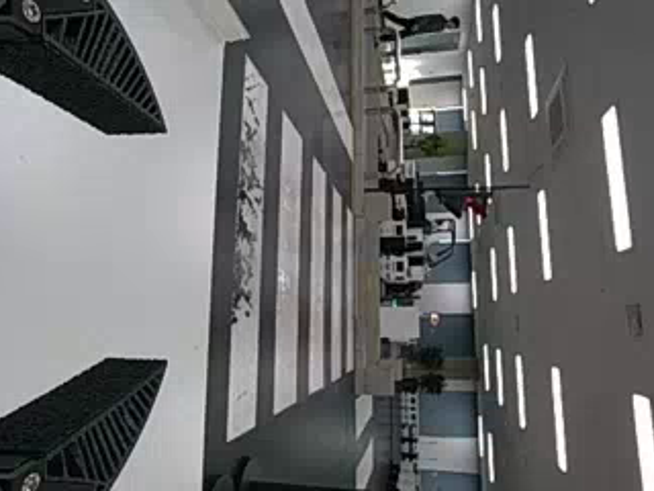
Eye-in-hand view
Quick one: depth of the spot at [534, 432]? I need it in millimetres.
Approx. 6973 millimetres
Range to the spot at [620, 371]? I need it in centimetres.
Approx. 386.8 centimetres
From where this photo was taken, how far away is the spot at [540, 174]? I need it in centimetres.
Approx. 630.6 centimetres
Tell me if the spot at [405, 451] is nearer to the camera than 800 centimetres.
No
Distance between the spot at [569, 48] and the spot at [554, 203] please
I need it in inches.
Approx. 72.4 inches
